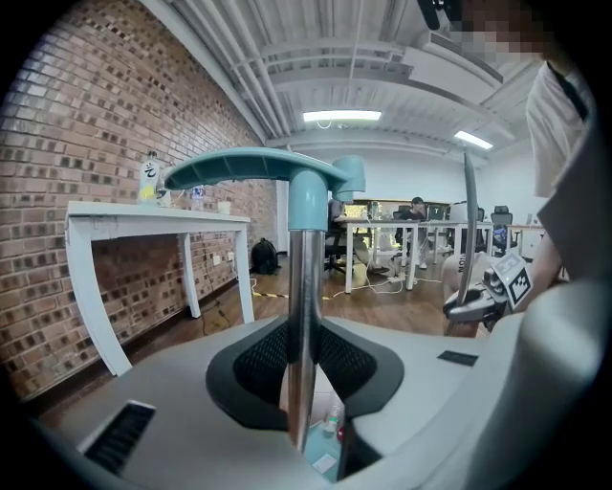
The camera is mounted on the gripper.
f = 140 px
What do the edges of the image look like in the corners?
Dark and rounded off

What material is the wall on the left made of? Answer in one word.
Brick

does the spot seen at (x=303, y=287) exceed 0.046 meters in distance from the camera
(yes/no)
Yes.

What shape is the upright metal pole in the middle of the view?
A straight cylinder

I'd like the distance from the camera to the spot at pixel (x=392, y=194). Use m.
3.10 meters.

